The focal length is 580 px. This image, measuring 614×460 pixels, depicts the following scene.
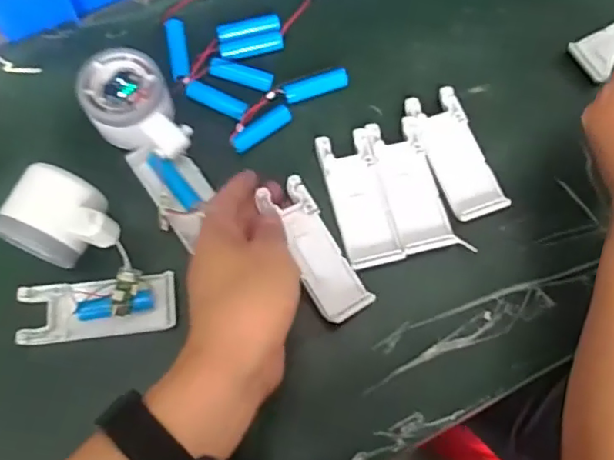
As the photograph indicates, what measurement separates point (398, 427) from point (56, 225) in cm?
25.9

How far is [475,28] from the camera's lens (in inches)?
18.88

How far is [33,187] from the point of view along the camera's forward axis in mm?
374

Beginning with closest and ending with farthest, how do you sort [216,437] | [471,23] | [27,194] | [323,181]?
[216,437] < [27,194] < [323,181] < [471,23]

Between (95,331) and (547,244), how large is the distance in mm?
327

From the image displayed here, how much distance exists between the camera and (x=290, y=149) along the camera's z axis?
0.448 metres

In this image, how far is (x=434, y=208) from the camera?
428mm

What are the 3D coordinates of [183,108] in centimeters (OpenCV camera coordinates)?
(-9.5, -9.3, 44.8)

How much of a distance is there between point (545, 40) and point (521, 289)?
21.1 centimetres

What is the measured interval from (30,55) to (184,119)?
13.4cm

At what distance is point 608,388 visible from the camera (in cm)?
33.5

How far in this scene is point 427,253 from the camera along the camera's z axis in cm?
41.6

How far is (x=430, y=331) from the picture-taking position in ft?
1.327

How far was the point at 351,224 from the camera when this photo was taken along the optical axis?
1.390ft

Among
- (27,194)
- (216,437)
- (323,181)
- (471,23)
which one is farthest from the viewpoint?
(471,23)

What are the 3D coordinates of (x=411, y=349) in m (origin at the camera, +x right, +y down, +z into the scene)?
(0.072, 0.083, 0.403)

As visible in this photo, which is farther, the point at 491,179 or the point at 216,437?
the point at 491,179

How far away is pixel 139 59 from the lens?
414mm

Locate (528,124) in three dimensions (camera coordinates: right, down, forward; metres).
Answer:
(0.174, -0.083, 0.461)

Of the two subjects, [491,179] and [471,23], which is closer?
[491,179]

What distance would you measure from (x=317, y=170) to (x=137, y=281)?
15.2cm

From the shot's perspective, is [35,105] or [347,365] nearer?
[347,365]

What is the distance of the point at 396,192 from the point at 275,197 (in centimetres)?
9.1
